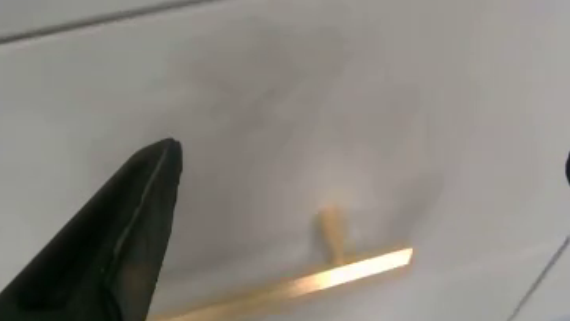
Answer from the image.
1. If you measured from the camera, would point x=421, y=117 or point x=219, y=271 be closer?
point x=421, y=117
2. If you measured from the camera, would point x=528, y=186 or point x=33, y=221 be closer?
point x=33, y=221
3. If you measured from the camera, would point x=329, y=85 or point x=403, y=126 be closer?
point x=329, y=85
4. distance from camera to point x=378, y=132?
8.8 inches
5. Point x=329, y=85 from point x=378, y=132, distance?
1.6 inches
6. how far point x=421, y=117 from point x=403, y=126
0.3 inches
